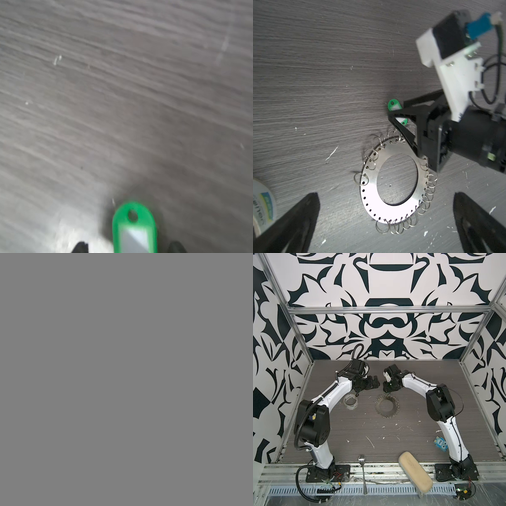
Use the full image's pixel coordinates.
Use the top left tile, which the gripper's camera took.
I want to know how far pixel 7,132 is from the camera. (Unit: centimetres) -> 11.9 centimetres
What's the z-distance of pixel 82,155 from the camera in centimetres? -> 10.9 centimetres
Estimate depth: pixel 164,65. (Unit: centimetres) -> 10.0 centimetres
Does pixel 245,97 or pixel 22,115 sit farther from the camera? -> Pixel 22,115
Can you tell if pixel 72,152 is more than 6 centimetres away from the camera? -> Yes
